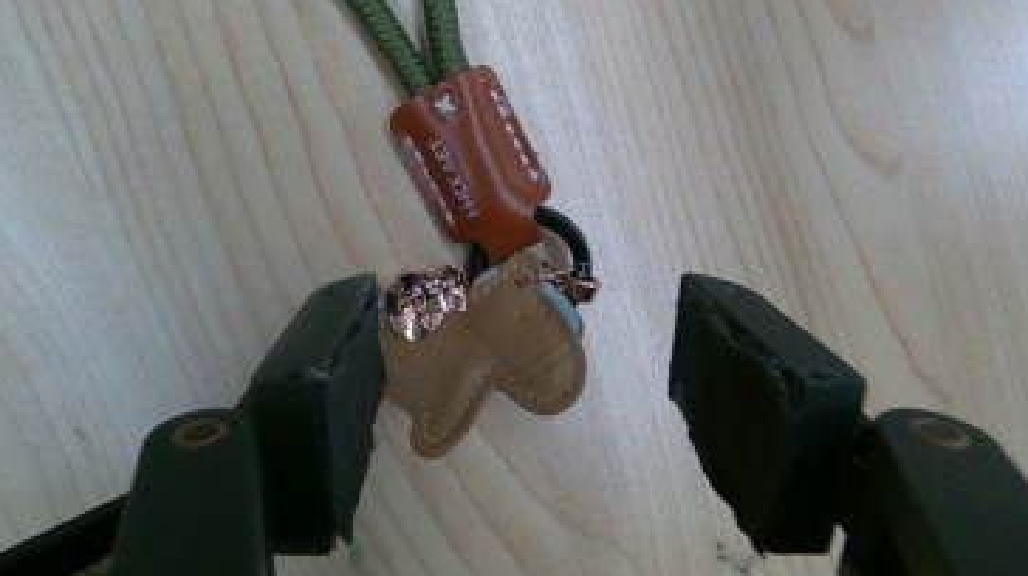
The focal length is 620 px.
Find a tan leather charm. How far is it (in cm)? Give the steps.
Position in the image: (504, 348)
Opposite edges: (397, 403), (567, 318)
Span in pixels = √((567 - 397)² + (403 - 318)²) = 190 px
Real span ≈ 4.0 cm
Depth = focal length · real span / span in pixels = 620 · 4.0 / 190 = 13.1 cm
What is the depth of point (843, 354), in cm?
15.8
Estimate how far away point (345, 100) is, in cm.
13.5
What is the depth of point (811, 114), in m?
0.148
